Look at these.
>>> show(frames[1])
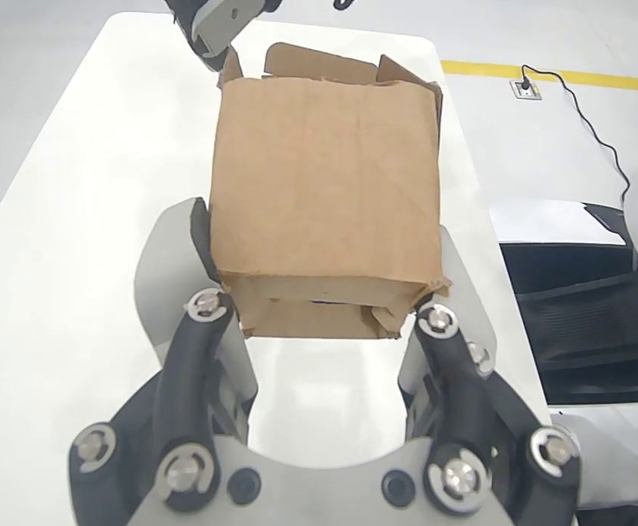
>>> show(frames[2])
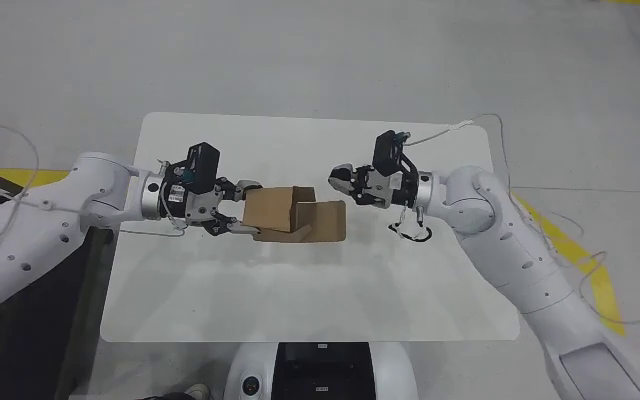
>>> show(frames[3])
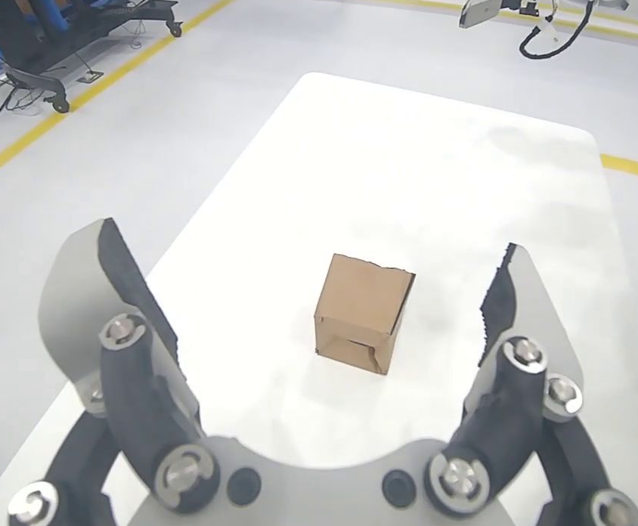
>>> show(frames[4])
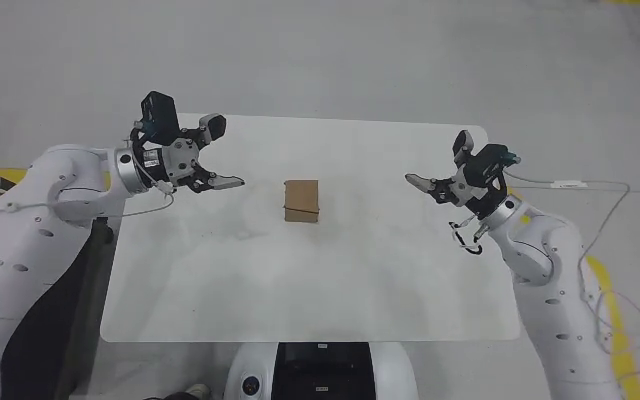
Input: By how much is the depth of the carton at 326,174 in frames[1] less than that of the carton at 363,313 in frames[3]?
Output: 22.0 centimetres
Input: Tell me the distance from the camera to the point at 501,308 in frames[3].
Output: 10.4 centimetres
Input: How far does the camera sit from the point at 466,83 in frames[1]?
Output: 155.5 centimetres
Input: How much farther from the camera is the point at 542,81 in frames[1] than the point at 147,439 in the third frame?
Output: 151.0 centimetres
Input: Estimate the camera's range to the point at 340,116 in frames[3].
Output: 66.5 centimetres
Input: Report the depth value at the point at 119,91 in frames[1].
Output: 50.9 centimetres
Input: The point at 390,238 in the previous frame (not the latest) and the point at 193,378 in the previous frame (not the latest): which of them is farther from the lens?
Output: the point at 390,238 in the previous frame (not the latest)
